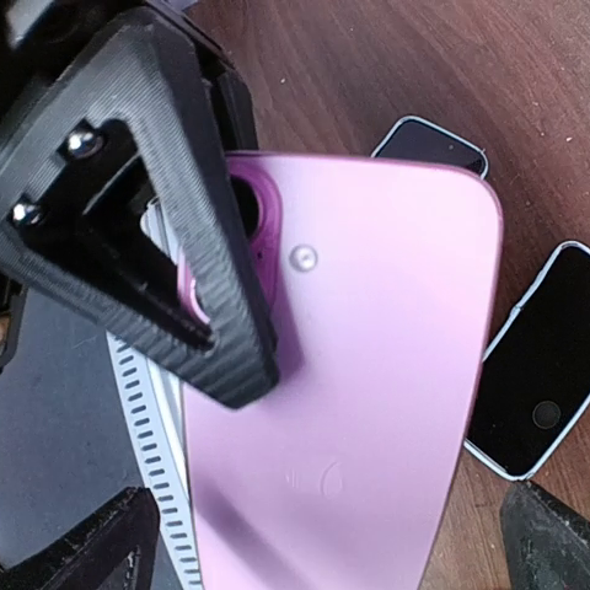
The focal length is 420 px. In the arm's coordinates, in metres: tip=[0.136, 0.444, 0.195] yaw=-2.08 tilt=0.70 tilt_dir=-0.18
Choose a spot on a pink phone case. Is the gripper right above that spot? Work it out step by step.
Pink phone case: pixel (320, 482)
Where the gripper would land: (331, 515)
Error right in the picture: about -0.002 m
Error up in the picture: about 0.009 m
Picture right, in the arm's axes = (cos(yaw), sin(yaw)) = (cos(-2.08), sin(-2.08)) = (-0.487, -0.873)
Picture up, in the arm's axes = (-sin(yaw), cos(yaw)) = (0.873, -0.487)
Move = error right * picture right + error up * picture up = -0.002 * (-0.487, -0.873) + 0.009 * (0.873, -0.487) = (0.009, -0.003) m
Target = tip + move = (0.136, 0.444) + (0.009, -0.003) = (0.145, 0.441) m
Length of the move = sqrt(0.009^2 + (-0.003)^2) = 0.009 m
Lined up (within 0.02 m)? 0.009 < 0.02, so yes
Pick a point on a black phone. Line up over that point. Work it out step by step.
Black phone: pixel (566, 334)
Where the gripper would land: (331, 515)
Error right in the picture: about 0.109 m
Error up in the picture: about 0.057 m
Picture right, in the arm's axes = (cos(yaw), sin(yaw)) = (cos(-2.08), sin(-2.08)) = (-0.487, -0.873)
Picture up, in the arm's axes = (-sin(yaw), cos(yaw)) = (0.873, -0.487)
Move = error right * picture right + error up * picture up = 0.109 * (-0.487, -0.873) + 0.057 * (0.873, -0.487) = (-0.003, -0.123) m
Target = tip + move = (0.136, 0.444) + (-0.003, -0.123) = (0.133, 0.321) m
Length of the move = sqrt((-0.003)^2 + (-0.123)^2) = 0.123 m
Lined up before the move (within 0.02 m)? 0.123 >= 0.02, so no
